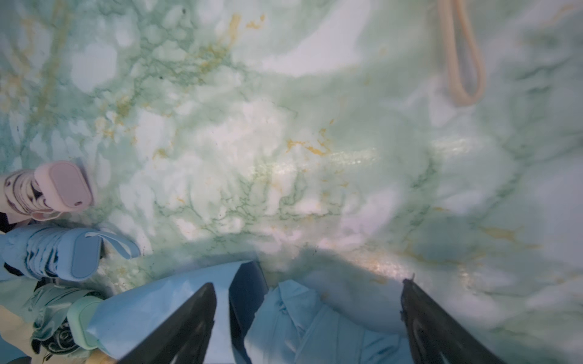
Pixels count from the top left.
(1) Find the gripper-frame vertical offset from the pointing axis to the handle near [462, 99].
(A) down: 7.7 cm
(B) up: 7.7 cm
Solution: (B)
(2) how far away is the handle near [462, 99] from the camera in this shot
(A) 4.6 cm
(B) 6.4 cm
(C) 9.0 cm
(D) 3.3 cm
Solution: (C)
(3) Camera view: the handle near [462, 99] left or right of the gripper?
(A) left
(B) right
Solution: (B)
